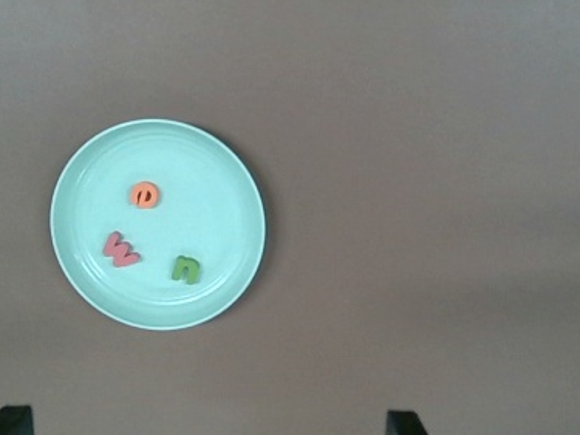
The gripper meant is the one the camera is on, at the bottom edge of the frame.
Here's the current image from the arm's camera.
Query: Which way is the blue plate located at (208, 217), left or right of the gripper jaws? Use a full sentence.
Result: The blue plate located at (208, 217) lies to the gripper's left.
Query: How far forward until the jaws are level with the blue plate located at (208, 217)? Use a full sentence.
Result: Along where the gripper points, the separation between its tips and the blue plate located at (208, 217) is 39.9 cm.
